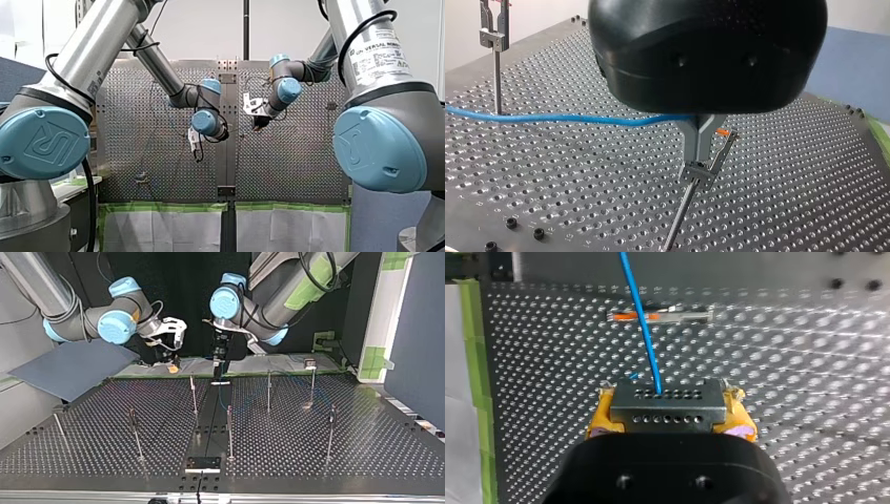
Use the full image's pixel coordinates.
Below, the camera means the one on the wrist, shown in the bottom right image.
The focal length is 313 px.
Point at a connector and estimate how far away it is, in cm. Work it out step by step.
Location: (668, 405)
Endpoints: (611, 405), (725, 405)
Size in pixels = 725 − 611 = 114 px
Physical size ≈ 4.4 cm
Distance from the camera = focal length × physical size / size in pixels = 313 × 4.4 / 114 = 12.1 cm
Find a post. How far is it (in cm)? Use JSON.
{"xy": [687, 316], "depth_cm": 36.6}
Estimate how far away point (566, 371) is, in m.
0.461
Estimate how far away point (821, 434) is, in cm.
33.1
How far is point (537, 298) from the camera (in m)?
0.454
